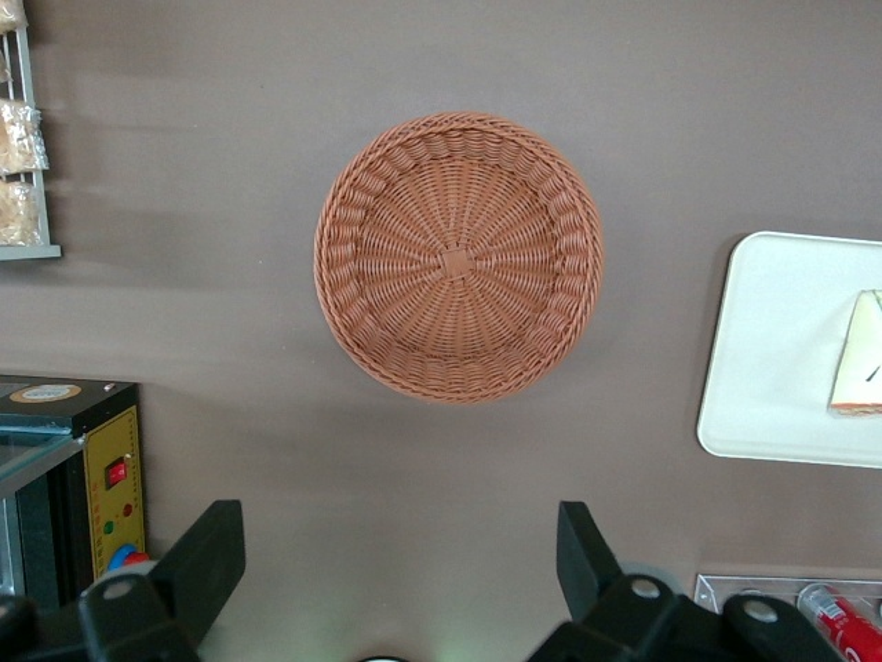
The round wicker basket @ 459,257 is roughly 29.2 centimetres across.
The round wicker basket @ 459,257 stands 5.5 centimetres high.
